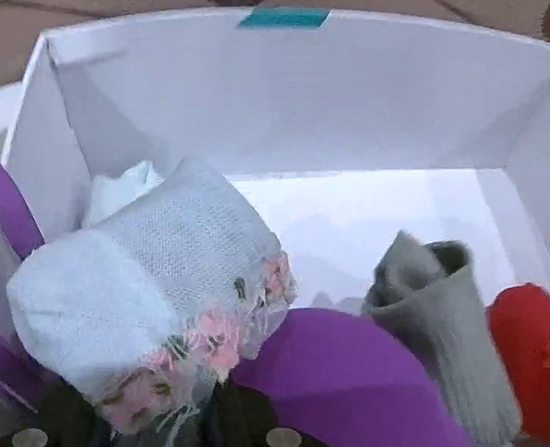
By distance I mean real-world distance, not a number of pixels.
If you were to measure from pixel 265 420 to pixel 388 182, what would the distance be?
222 millimetres

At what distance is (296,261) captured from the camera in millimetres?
257

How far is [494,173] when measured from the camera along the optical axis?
308mm

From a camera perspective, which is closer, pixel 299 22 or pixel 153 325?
pixel 153 325

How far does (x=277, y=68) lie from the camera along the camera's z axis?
0.213 meters

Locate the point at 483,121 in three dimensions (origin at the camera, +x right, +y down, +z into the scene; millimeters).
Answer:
(134, -62, 266)

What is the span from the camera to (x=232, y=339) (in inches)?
4.33

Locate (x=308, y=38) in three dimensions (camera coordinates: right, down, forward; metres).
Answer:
(0.019, -0.084, 0.202)

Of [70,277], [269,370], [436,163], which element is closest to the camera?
[70,277]

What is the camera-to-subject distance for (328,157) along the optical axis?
274mm

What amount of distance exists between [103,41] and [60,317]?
13.9cm

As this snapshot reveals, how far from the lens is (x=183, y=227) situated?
0.357 feet

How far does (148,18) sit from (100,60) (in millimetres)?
30

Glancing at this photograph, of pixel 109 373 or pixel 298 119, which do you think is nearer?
pixel 109 373

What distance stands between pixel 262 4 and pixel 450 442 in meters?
0.310

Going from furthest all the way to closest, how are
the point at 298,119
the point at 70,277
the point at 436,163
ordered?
1. the point at 436,163
2. the point at 298,119
3. the point at 70,277

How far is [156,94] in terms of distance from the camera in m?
0.213

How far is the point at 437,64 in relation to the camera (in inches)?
8.83

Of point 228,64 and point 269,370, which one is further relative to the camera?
point 228,64

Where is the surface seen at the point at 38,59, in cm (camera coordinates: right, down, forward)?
(-9.3, -6.9, 16.2)

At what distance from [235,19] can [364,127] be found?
101 mm

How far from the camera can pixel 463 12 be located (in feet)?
1.114

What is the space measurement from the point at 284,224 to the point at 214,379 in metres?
0.170
